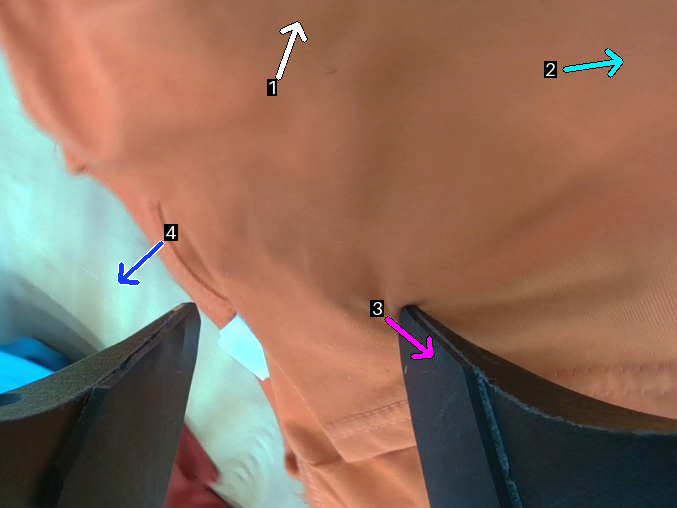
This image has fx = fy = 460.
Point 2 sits 0.095m from the camera.
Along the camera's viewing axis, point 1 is 0.118m out.
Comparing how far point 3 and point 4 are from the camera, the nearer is point 3.
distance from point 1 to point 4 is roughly 0.169m
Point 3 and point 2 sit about 0.074m from each other.
